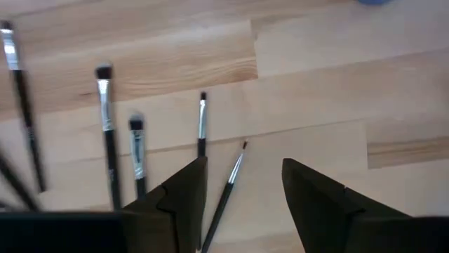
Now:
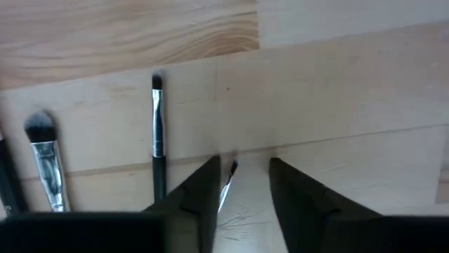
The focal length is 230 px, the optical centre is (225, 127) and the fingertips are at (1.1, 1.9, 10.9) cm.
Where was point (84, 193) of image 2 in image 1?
[154, 164]
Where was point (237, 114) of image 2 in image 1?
[247, 114]
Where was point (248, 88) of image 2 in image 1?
[253, 99]
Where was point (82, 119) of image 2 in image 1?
[159, 117]
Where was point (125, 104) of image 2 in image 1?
[184, 108]
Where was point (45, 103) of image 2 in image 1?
[140, 108]
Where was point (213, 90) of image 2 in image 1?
[234, 100]
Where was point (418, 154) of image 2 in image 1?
[351, 137]
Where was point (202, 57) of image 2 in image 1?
[227, 83]
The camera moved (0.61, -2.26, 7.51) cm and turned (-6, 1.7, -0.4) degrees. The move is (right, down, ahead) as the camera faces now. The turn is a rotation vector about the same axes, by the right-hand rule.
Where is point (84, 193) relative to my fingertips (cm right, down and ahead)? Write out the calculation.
In image 1: (154, 164)
Lens distortion: small
Corrected for the turn = (154, 164) rotated by (6, -1.7, 0.4) degrees = (147, 139)
Disparity in x = 147 - 84 = 63 px
Pixels from centre = 147 - 225 = -78 px
Depth = (focal length · move right - pixels from centre · move ahead) / disparity = (230 · 0.61 - (-78) · 7.51) / 63 = (140.3 - (-585.78)) / 63 = 726.08 / 63 = 11.5 cm
Right of the camera = (x - centre x) · depth / focal length = (84 - 225) · 11.5 / 230 = -7.0 cm
Down from the camera = (y - centre y) · depth / focal length = (193 - 127) · 11.5 / 230 = 3.3 cm
From the fingertips = (right, down, depth) - fingertips = (-7.0, 3.3, 11.5) - (1.1, 1.9, 10.9) = (-8.1, 1.4, 0.6) cm
Between the fingers? no
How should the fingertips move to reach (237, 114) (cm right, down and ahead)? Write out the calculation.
In image 1: (247, 114)
Lens distortion: small
Corrected for the turn = (247, 114) rotated by (6, -1.7, 0.4) degrees = (241, 90)
Disparity in y = 90 - 114 = -24 px
Pixels from centre = 90 - 127 = -37 px
Depth = (focal length · move down - pixels from centre · move ahead) / disparity = (230 · (-2.26) - (-37) · 7.51) / (-24) = (-519.8 - (-277.87)) / (-24) = -241.93 / (-24) = 10.1 cm
Right of the camera = (x - centre x) · depth / focal length = (237 - 225) · 10.1 / 230 = 0.5 cm
Down from the camera = (y - centre y) · depth / focal length = (114 - 127) · 10.1 / 230 = -0.6 cm
From the fingertips = (right, down, depth) - fingertips = (0.5, -0.6, 10.1) - (1.1, 1.9, 10.9) = (-0.6, -2.5, -0.8) cm
Between the fingers? no
